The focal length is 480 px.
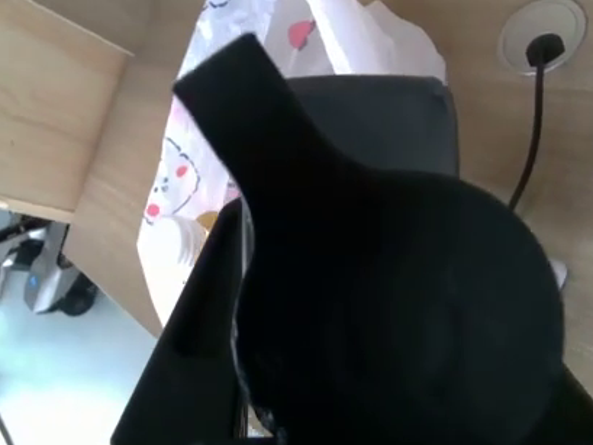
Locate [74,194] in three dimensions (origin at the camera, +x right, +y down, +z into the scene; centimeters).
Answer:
(-33.4, -4.1, 70.4)

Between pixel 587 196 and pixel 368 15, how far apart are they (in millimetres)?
187

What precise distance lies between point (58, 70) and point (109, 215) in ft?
0.666

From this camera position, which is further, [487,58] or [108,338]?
[108,338]

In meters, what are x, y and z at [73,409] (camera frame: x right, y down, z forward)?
(-0.857, 0.719, 1.763)

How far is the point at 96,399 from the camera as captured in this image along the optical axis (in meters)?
1.690

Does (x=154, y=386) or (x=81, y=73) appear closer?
(x=154, y=386)

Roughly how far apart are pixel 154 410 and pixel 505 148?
31.5cm

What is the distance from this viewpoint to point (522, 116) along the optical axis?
32.7 centimetres

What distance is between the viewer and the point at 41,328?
205.3cm

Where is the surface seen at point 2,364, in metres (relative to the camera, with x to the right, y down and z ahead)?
(-1.416, 0.684, 2.204)

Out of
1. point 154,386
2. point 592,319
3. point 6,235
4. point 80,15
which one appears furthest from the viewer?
point 6,235

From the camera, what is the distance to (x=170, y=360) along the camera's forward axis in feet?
0.269

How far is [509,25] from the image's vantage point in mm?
348

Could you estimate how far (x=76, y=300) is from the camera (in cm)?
176.3

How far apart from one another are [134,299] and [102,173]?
0.710 ft

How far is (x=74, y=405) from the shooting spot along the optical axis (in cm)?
176.2

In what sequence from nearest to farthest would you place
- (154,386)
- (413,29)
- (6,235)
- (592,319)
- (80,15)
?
1. (154,386)
2. (592,319)
3. (413,29)
4. (80,15)
5. (6,235)

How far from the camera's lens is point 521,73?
1.098 ft

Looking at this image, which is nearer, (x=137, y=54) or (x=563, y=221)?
(x=563, y=221)

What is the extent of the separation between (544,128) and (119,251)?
48.4cm

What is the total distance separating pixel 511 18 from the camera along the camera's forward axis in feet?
1.144

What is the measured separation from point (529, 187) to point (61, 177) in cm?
61.9
